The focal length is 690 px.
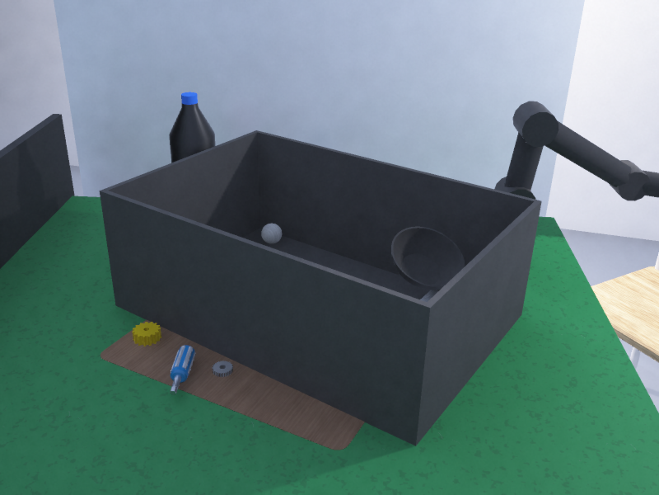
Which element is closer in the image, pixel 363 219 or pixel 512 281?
pixel 512 281

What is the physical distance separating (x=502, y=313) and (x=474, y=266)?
222 millimetres

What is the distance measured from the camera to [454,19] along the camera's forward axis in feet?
4.98

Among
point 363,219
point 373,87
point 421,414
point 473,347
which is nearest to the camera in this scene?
point 421,414

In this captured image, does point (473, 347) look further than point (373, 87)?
No

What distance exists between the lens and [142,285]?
116.0cm

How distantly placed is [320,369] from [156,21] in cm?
96.6

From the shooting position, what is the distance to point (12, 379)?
104.2 cm

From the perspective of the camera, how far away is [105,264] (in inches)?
53.62

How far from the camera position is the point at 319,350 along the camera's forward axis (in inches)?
38.33

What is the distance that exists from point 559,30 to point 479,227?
591 mm

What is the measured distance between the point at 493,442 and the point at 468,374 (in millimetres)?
130

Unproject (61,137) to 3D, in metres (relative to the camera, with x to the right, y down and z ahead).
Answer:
(-0.611, -0.251, 1.579)

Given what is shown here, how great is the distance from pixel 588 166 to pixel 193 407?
883mm

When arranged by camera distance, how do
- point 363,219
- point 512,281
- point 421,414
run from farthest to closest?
point 363,219
point 512,281
point 421,414

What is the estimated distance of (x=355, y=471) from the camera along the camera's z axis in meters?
0.89

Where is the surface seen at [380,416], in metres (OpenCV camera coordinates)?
(0.071, 0.231, 0.953)

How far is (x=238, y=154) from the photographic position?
4.540 ft

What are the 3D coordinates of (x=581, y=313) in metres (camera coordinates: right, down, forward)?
(0.451, 0.118, 1.239)

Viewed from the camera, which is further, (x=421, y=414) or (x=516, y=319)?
(x=516, y=319)

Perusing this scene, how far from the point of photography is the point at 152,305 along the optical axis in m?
1.17

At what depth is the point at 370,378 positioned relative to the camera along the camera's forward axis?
0.94m

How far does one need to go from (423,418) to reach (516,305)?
0.34 meters
